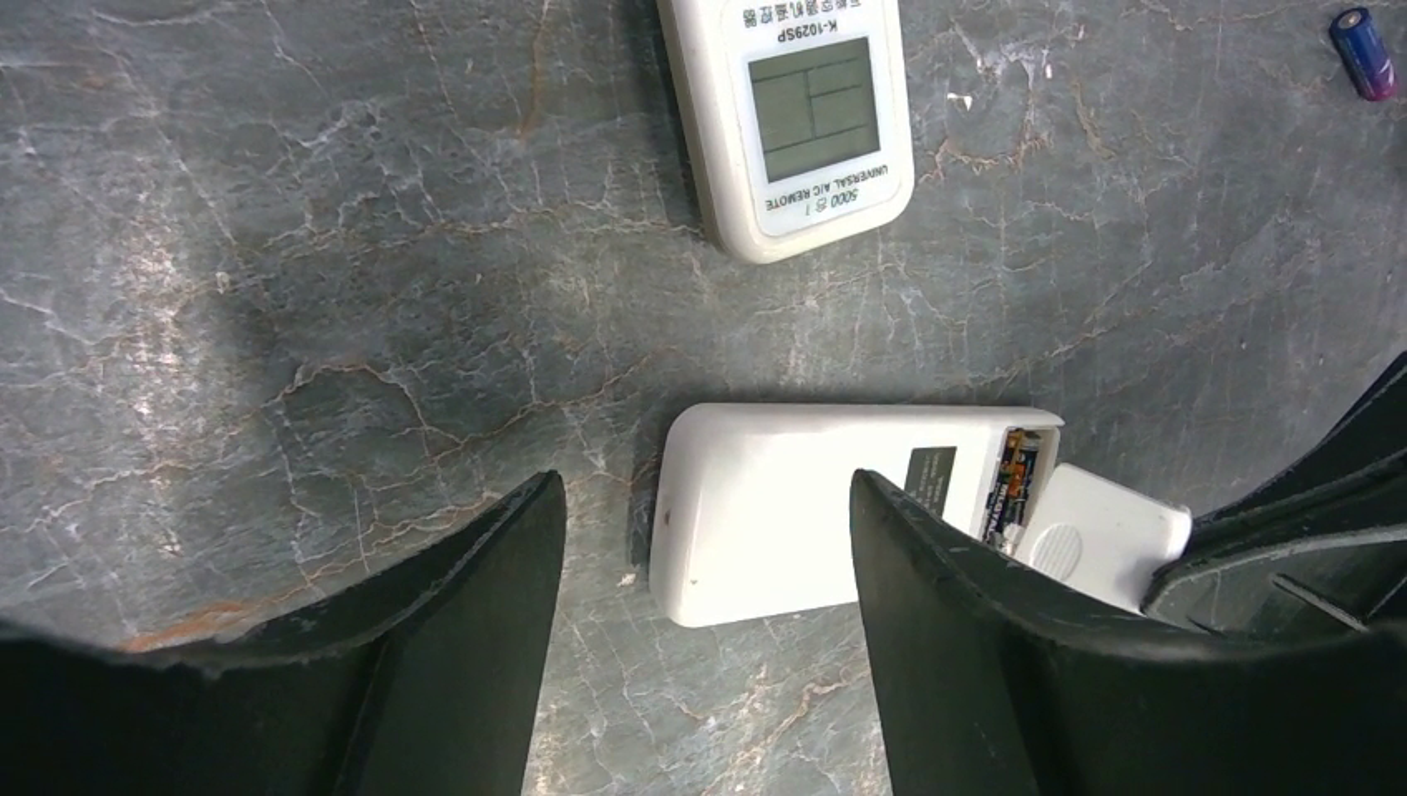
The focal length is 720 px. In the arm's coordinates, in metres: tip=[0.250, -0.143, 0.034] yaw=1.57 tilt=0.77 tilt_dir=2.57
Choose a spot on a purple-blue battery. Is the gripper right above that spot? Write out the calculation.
Purple-blue battery: at (1356, 37)
Going straight down, the gripper lands at: (679, 470)
Error right in the picture ~ 0.272 m
Error up in the picture ~ 0.114 m
Picture right, in the arm's axes = (cos(yaw), sin(yaw)) = (cos(1.57), sin(1.57)) = (0.001, 1.000)
Picture up, in the arm's axes = (-sin(yaw), cos(yaw)) = (-1.000, 0.001)
Move = error right * picture right + error up * picture up = 0.272 * (0.001, 1.000) + 0.114 * (-1.000, 0.001) = (-0.114, 0.272) m
New position = tip + move = (0.250, -0.143) + (-0.114, 0.272) = (0.136, 0.129) m
Distance to move = sqrt((-0.114)**2 + 0.272**2) = 0.295 m
Lined up (within 0.02 m)? 0.295 >= 0.02, so no
